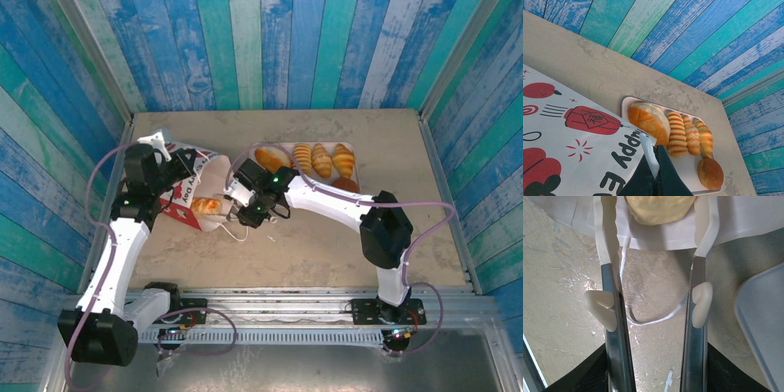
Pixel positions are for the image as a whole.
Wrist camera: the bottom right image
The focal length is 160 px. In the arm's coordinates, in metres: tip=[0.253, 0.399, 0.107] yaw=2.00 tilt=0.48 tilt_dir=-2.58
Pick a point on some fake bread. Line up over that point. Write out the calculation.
Fake bread: pixel (659, 205)
Going straight down, the gripper lands at: (661, 319)
Offset right in the picture ≈ 0.002 m
Offset up in the picture ≈ 0.096 m
Picture right, in the arm's axes = (cos(yaw), sin(yaw)) = (cos(2.00), sin(2.00)) = (-0.416, 0.909)
Picture up, in the arm's axes = (-sin(yaw), cos(yaw)) = (-0.909, -0.416)
Move = offset right × picture right + offset up × picture up = 0.002 × (-0.416, 0.909) + 0.096 × (-0.909, -0.416) = (-0.088, -0.038) m
New position = tip + move = (0.253, 0.399) + (-0.088, -0.038) = (0.165, 0.361) m
Distance to move = √((-0.088)² + (-0.038)²) = 0.096 m
Already lined up (within 0.02 m)? 0.096 ≥ 0.02, so no
